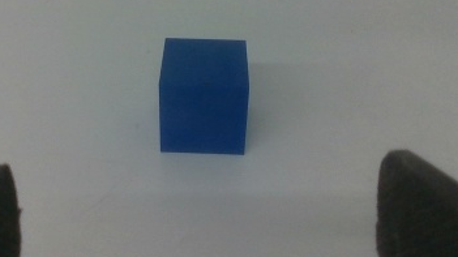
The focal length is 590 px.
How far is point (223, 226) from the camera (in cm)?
30.8
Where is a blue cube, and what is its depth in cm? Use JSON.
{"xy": [202, 86], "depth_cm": 32.4}
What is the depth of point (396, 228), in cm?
10.9
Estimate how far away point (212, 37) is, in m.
0.470
